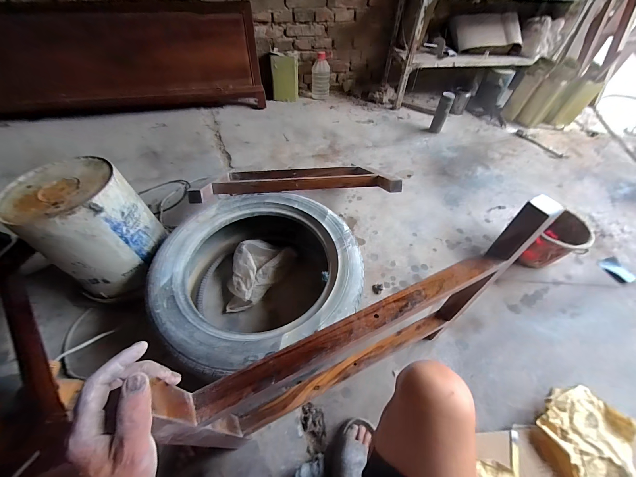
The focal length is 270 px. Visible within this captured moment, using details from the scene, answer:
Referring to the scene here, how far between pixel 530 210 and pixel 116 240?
36.54 inches

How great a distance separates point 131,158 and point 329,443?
1438 mm

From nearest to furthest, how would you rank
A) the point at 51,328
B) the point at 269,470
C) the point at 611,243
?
the point at 269,470
the point at 51,328
the point at 611,243

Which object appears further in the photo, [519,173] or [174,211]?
[519,173]

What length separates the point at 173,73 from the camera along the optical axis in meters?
1.44

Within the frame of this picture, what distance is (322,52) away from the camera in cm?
159.0

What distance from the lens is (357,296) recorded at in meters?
0.70

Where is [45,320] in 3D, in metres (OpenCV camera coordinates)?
(-0.828, 0.248, 0.814)

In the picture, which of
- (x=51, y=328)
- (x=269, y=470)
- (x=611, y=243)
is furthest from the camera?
(x=611, y=243)

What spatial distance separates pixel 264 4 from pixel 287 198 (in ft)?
3.98

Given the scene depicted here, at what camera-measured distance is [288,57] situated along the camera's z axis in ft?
5.01

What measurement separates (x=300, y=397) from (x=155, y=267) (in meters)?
0.50

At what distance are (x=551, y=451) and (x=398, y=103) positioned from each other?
5.547 feet

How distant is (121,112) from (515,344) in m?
2.02

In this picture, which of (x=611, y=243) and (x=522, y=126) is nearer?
(x=611, y=243)

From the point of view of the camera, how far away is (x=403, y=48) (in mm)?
1600

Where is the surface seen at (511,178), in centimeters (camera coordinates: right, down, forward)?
(94.9, -29.5, 131.5)

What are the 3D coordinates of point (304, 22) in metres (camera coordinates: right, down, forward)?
(-0.074, -1.200, 1.492)

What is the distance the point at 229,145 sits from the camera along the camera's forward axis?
139.2 centimetres

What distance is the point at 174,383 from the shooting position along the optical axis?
0.983ft

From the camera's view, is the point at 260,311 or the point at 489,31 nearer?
the point at 260,311

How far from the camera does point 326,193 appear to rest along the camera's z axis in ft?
3.99

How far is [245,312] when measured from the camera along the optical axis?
872mm
